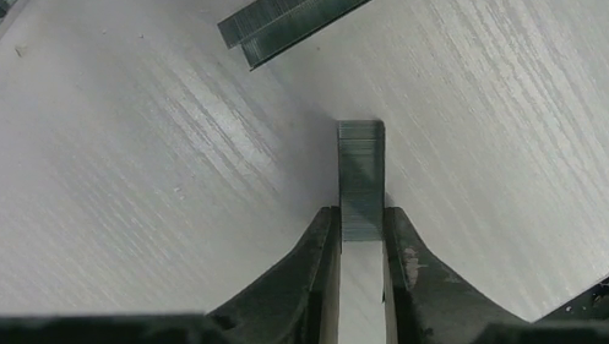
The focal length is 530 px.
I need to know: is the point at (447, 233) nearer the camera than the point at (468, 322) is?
Nope
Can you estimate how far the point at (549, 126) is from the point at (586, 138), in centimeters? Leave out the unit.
1.2
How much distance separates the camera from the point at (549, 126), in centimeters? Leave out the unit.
13.9
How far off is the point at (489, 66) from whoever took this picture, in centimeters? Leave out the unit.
13.5
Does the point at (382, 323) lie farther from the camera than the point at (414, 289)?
Yep
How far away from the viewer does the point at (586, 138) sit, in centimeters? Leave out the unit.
14.0
